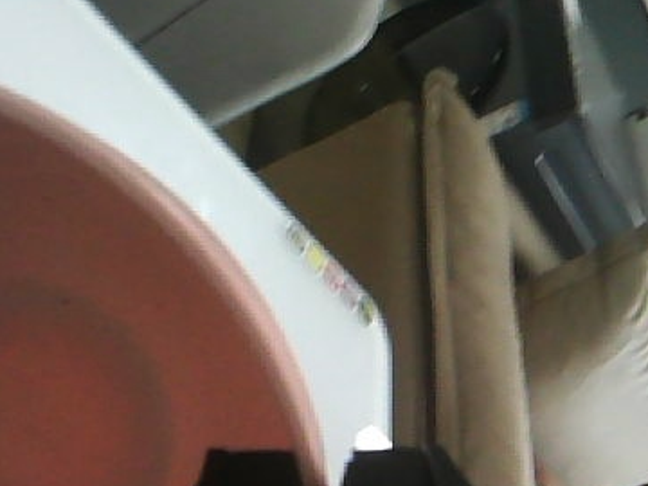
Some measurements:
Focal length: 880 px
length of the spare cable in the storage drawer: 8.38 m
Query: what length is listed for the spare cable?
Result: The spare cable is listed as 8.38 m long.
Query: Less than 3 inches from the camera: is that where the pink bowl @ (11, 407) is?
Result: No
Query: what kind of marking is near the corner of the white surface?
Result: a strip of small multicolored patches
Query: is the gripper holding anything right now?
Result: No, nothing is visible between the two dark fingertips.
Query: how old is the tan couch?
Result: can't tell from a photo
